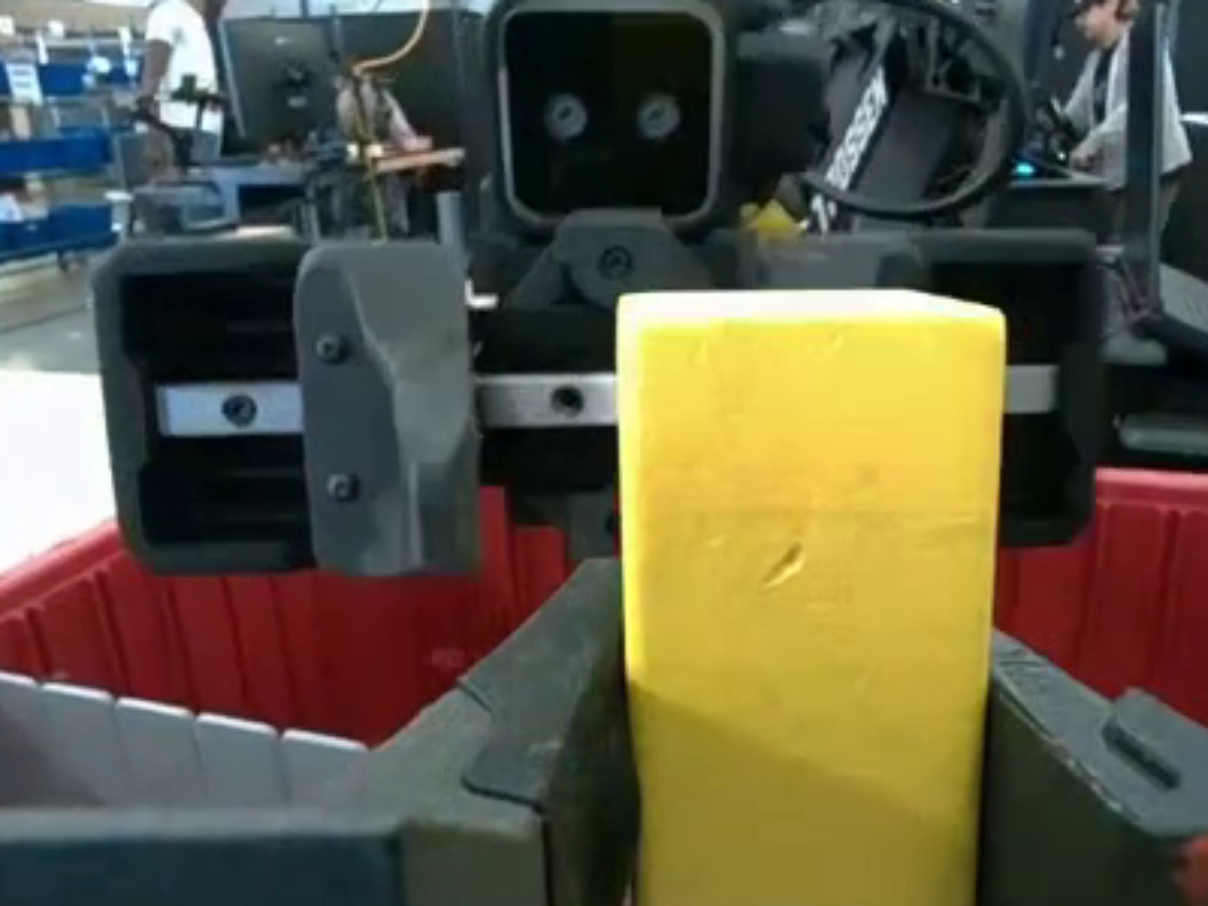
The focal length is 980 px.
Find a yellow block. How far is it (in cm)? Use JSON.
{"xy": [813, 400], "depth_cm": 7.8}
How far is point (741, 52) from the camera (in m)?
0.201
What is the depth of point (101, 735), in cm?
31.6
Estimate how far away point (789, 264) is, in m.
0.176
